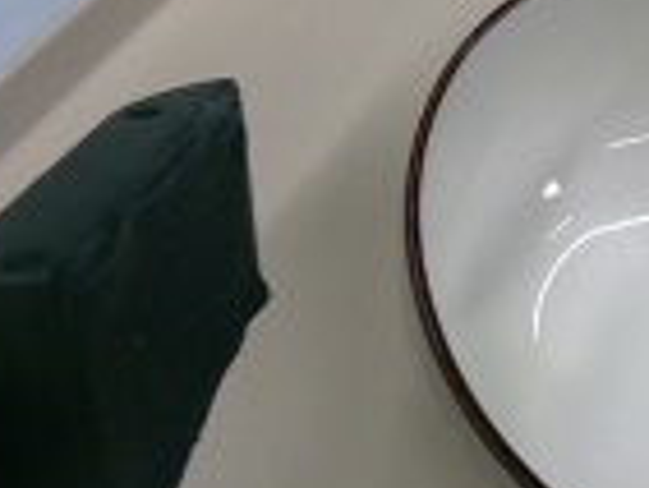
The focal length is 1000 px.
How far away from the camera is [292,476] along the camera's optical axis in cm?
19.6

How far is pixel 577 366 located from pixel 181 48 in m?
0.113

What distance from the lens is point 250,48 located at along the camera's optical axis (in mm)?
235

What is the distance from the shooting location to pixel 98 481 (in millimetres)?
80

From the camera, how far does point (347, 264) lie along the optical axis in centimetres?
21.4

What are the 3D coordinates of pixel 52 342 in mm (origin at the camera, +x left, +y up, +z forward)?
(18, -7, 76)

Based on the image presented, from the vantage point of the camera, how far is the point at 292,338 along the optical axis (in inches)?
8.15

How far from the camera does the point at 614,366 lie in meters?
0.205

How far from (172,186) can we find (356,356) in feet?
0.400

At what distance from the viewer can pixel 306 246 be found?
216 mm

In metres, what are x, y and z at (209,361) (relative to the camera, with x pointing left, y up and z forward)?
(0.010, -0.011, 0.097)

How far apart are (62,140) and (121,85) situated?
0.018 meters

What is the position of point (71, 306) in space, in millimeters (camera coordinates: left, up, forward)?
(17, -4, 75)

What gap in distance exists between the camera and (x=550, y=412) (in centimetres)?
20.2

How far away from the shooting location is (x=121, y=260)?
80mm
